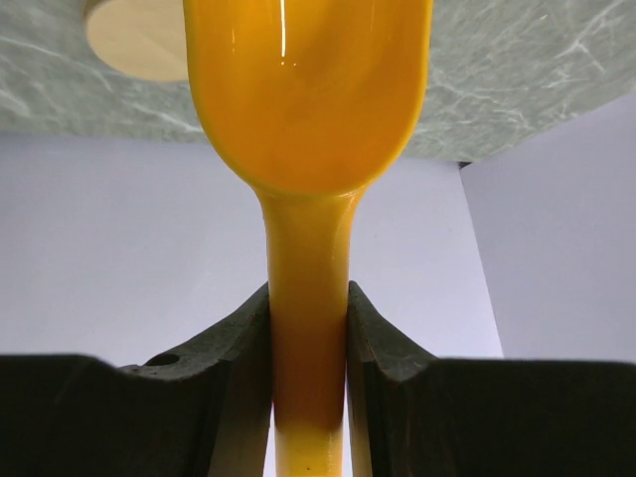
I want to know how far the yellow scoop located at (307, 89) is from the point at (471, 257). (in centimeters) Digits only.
63.7
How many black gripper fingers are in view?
Two
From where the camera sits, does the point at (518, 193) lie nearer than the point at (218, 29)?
No
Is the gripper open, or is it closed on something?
Closed on something
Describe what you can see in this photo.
Two black gripper fingers hold a shiny orange-yellow scoop-like utensil by its handle, with its rounded end toward the top of the photo. Behind it are plain pale lavender-grey surfaces and a grey-green surface with a marble pattern. A tan, rounded object is partly visible near the top left.
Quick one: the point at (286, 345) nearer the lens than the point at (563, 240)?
Yes
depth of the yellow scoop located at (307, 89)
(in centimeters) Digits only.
8.7
